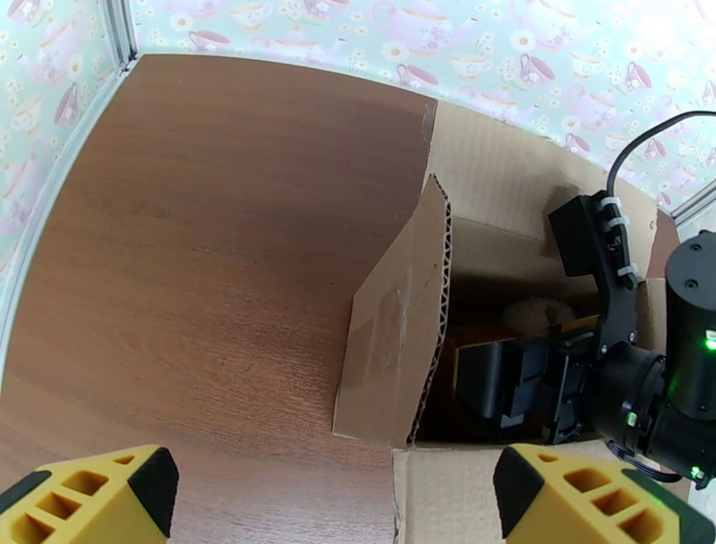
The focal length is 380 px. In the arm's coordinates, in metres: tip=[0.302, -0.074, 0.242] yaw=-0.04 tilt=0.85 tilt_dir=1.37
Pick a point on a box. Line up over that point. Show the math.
Box: pixel (475, 231)
Where the gripper would land: (289, 430)
Error right in the image ≈ 0.103 m
Error up in the image ≈ 0.125 m
Image right, in the arm's axes = (cos(yaw), sin(yaw)) = (cos(-0.04), sin(-0.04)) = (0.999, -0.040)
Image up, in the arm's axes = (-sin(yaw), cos(yaw)) = (0.040, 0.999)
Move = error right × image right + error up × image up = 0.103 × (0.999, -0.040) + 0.125 × (0.040, 0.999) = (0.108, 0.121) m
Goal = tip + move = (0.302, -0.074) + (0.108, 0.121) = (0.410, 0.047) m
Distance to move = √(0.108² + 0.121²) = 0.162 m
Lined up before the move (within 0.02 m)? 0.162 ≥ 0.02, so no
